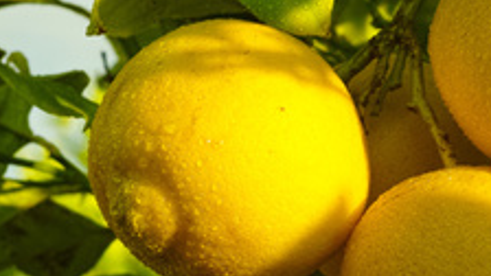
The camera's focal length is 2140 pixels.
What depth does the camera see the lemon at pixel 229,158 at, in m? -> Approx. 0.510 metres.
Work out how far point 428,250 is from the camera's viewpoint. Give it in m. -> Approx. 0.504 metres.
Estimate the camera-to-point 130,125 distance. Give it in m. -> Approx. 0.516 metres.
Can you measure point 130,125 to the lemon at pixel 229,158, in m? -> Approx. 0.026 metres.
